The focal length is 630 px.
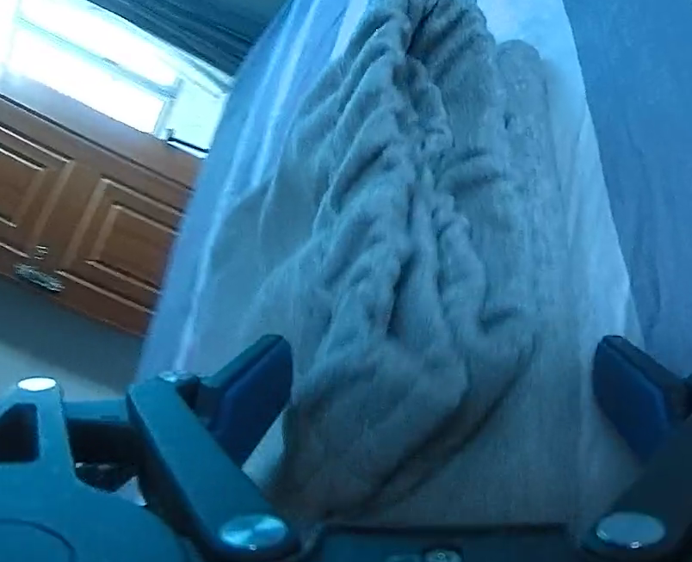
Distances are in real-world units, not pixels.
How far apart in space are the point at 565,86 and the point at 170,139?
3035 mm

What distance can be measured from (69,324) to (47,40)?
1.47m

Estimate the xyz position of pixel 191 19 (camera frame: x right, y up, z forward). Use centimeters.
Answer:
(-56.4, 88.6, 207.1)

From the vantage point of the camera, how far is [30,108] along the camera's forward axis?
2630mm

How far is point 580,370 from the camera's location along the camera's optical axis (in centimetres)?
12.3

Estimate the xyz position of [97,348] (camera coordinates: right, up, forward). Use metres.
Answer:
(-0.982, -0.285, 2.402)

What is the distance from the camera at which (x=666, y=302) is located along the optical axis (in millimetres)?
122

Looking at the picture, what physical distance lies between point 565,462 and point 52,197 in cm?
271.6

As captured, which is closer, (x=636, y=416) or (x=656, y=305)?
(x=636, y=416)

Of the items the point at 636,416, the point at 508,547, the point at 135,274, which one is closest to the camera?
the point at 508,547

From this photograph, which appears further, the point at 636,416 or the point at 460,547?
the point at 636,416

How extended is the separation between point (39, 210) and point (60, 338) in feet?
1.73

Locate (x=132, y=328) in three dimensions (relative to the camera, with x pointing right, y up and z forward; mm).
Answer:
(-845, -200, 2440)

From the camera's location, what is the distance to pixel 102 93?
309.4cm

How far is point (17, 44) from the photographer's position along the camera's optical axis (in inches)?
107.18

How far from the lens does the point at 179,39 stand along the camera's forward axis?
213.0cm

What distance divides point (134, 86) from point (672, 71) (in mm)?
3371

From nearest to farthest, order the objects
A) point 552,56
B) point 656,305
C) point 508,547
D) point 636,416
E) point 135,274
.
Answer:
point 508,547, point 636,416, point 656,305, point 552,56, point 135,274

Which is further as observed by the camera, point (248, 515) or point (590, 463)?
point (590, 463)

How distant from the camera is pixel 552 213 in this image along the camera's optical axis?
0.14 metres

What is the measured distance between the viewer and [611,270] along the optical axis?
126 mm

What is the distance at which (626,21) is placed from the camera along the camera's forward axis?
0.540 feet

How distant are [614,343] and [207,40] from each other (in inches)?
88.67
